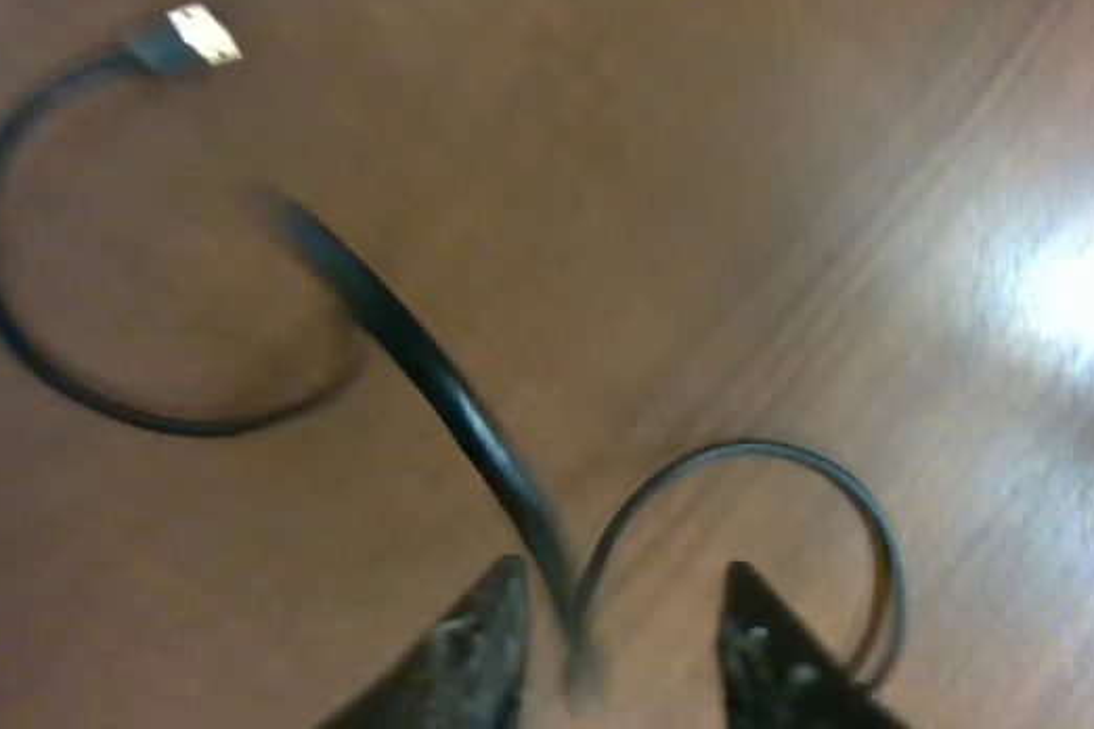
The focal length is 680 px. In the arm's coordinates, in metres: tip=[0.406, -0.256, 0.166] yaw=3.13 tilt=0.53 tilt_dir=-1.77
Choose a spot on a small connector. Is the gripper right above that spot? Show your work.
Small connector: pixel (187, 45)
Where the gripper would land: (586, 465)
Offset right in the image ~ -0.152 m
Offset up in the image ~ 0.156 m
Image right, in the arm's axes = (cos(yaw), sin(yaw)) = (cos(3.13), sin(3.13)) = (-1.000, 0.012)
Image up, in the arm's axes = (-sin(yaw), cos(yaw)) = (-0.012, -1.000)
Move = offset right * image right + offset up * image up = -0.152 * (-1.000, 0.012) + 0.156 * (-0.012, -1.000) = (0.150, -0.158) m
Target = tip + move = (0.406, -0.256) + (0.150, -0.158) = (0.556, -0.414) m
Length of the move = sqrt(0.150**2 + (-0.158)**2) = 0.218 m
Lined up (within 0.02 m)? 0.218 >= 0.02, so no
